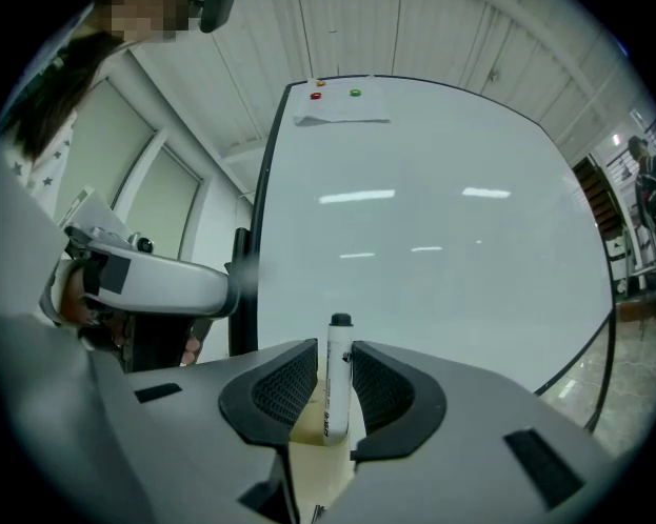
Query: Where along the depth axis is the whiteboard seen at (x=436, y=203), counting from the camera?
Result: 18.7 centimetres
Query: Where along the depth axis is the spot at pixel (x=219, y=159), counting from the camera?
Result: 151.5 centimetres
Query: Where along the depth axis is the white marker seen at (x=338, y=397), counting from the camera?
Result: 9.4 centimetres
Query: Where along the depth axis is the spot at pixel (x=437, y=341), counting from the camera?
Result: 14.9 centimetres
